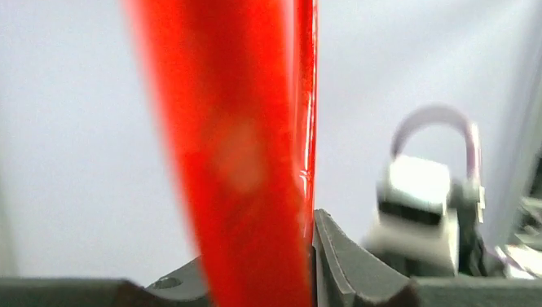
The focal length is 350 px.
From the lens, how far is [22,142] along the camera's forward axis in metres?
0.680

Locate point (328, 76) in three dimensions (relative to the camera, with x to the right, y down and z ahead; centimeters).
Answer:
(10.7, -13.9, 63.9)

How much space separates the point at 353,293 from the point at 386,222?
18.3cm

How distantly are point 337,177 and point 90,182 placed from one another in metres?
0.486

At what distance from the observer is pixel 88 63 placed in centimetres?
63.9

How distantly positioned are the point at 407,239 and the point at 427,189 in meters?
0.038

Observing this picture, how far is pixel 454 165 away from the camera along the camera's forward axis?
692mm

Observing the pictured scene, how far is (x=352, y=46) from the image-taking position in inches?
24.63

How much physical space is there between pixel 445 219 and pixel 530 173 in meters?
0.636

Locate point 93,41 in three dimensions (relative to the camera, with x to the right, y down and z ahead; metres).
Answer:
(-0.303, -0.192, 0.627)

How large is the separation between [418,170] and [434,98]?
19.61 inches

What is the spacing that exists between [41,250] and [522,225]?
3.782ft

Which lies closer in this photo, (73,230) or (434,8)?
(434,8)

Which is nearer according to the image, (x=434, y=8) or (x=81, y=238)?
(x=434, y=8)

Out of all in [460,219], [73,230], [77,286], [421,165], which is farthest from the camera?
[73,230]

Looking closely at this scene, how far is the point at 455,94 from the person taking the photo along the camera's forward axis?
654 millimetres

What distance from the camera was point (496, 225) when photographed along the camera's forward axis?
737 millimetres

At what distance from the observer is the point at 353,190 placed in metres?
0.702

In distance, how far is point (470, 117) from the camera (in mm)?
668

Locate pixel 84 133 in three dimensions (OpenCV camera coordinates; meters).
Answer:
(-0.347, -0.036, 0.677)

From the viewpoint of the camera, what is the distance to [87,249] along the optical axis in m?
0.742

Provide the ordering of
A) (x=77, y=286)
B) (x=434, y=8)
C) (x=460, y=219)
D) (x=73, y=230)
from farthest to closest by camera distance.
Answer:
1. (x=73, y=230)
2. (x=434, y=8)
3. (x=460, y=219)
4. (x=77, y=286)

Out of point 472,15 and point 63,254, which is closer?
point 472,15
